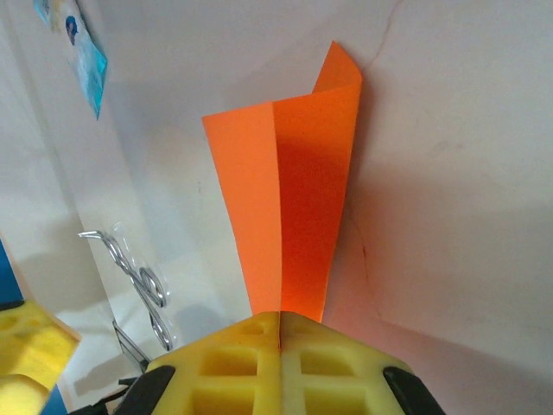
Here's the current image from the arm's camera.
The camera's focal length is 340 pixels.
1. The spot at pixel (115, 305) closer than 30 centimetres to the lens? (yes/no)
no
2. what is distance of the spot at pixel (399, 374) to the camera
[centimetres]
6.1 centimetres.
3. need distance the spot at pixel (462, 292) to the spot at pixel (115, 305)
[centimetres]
Estimated: 66.9 centimetres.
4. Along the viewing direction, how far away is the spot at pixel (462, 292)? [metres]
About 0.093 metres from the camera.
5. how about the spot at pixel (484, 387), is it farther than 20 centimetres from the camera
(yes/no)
no
